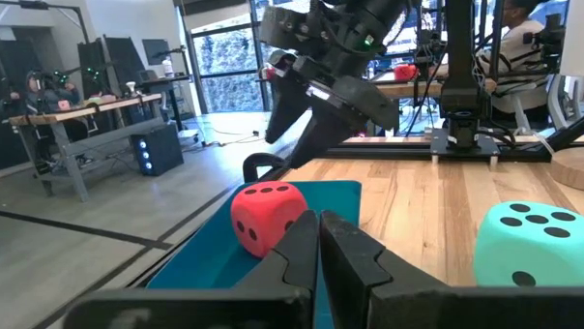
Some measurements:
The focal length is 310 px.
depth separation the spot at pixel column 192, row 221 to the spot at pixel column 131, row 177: 114 cm
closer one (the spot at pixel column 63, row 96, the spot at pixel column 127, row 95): The spot at pixel column 63, row 96
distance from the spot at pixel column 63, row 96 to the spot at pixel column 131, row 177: 105 cm
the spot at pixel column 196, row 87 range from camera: 545 cm
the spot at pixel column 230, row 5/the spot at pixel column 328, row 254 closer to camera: The spot at pixel column 328, row 254
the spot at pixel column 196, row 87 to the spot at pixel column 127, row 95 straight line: 203 cm
